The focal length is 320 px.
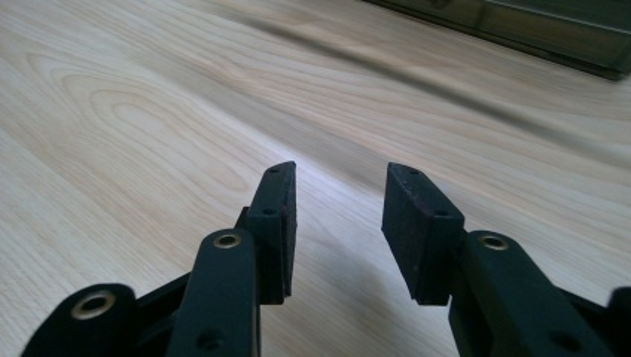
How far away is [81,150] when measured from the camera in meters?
0.167

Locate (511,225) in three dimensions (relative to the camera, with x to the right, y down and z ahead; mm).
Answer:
(79, 19, 129)

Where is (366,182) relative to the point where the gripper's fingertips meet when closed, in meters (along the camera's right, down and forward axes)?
(0.014, -0.005, 0.032)

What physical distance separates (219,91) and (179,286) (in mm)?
143

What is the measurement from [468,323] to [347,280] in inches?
2.31

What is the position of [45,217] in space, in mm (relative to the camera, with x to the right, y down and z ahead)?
(-121, 18, 145)

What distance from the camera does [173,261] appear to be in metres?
0.129

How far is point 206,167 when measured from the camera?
15.5 cm

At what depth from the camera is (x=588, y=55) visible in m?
0.172

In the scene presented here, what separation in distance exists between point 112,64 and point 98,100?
0.034 meters

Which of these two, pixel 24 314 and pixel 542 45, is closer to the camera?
pixel 24 314

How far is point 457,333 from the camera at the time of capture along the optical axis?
0.069 meters

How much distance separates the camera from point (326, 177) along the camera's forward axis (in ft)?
0.483

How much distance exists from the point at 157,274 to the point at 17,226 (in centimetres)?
7.4

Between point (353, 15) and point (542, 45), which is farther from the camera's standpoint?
point (353, 15)

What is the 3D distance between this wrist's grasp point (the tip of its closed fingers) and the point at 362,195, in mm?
31

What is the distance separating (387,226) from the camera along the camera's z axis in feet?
0.320

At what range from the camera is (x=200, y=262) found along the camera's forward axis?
6.2 centimetres

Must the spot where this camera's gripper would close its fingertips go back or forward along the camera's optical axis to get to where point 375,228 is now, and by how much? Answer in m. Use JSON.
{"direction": "forward", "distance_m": 0.019}

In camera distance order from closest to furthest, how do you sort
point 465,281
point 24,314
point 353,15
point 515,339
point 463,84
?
1. point 515,339
2. point 465,281
3. point 24,314
4. point 463,84
5. point 353,15

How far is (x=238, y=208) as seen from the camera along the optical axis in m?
0.141

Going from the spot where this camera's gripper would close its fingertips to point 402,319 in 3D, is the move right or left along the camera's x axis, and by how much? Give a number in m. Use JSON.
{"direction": "right", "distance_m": 0.022}

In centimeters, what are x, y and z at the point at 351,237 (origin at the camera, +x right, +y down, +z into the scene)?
(1.5, 2.4, 13.0)

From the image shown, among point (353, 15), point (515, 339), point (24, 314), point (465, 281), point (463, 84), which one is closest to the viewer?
point (515, 339)

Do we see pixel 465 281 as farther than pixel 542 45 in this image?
No

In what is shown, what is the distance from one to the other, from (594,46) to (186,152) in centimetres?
21.7

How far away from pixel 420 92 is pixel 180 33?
167 mm
